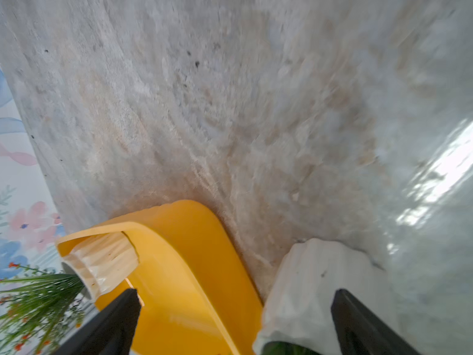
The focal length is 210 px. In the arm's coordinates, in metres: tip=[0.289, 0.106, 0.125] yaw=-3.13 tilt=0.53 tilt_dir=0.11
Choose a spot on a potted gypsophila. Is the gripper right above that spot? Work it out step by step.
Potted gypsophila: at (44, 304)
Where the gripper would land: (304, 190)
Error right in the picture ≈ -0.295 m
Error up in the picture ≈ -0.193 m
Picture right, in the arm's axes = (cos(yaw), sin(yaw)) = (cos(-3.13), sin(-3.13)) = (-1.000, -0.012)
Picture up, in the arm's axes = (-sin(yaw), cos(yaw)) = (0.012, -1.000)
Move = error right × picture right + error up × picture up = -0.295 × (-1.000, -0.012) + (-0.193) × (0.012, -1.000) = (0.293, 0.197) m
New position = tip + move = (0.289, 0.106) + (0.293, 0.197) = (0.582, 0.303) m
Length of the move = √(0.293² + 0.197²) = 0.353 m
Lined up (within 0.02 m)? 0.353 ≥ 0.02, so no
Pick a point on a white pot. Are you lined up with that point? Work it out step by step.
White pot: at (103, 260)
Where the gripper would land: (304, 190)
Error right in the picture ≈ -0.259 m
Error up in the picture ≈ -0.158 m
Picture right, in the arm's axes = (cos(yaw), sin(yaw)) = (cos(-3.13), sin(-3.13)) = (-1.000, -0.012)
Picture up, in the arm's axes = (-sin(yaw), cos(yaw)) = (0.012, -1.000)
Move = error right × picture right + error up × picture up = -0.259 × (-1.000, -0.012) + (-0.158) × (0.012, -1.000) = (0.257, 0.161) m
New position = tip + move = (0.289, 0.106) + (0.257, 0.161) = (0.546, 0.267) m
Length of the move = √(0.257² + 0.161²) = 0.303 m
Lined up (within 0.02 m)? 0.303 ≥ 0.02, so no
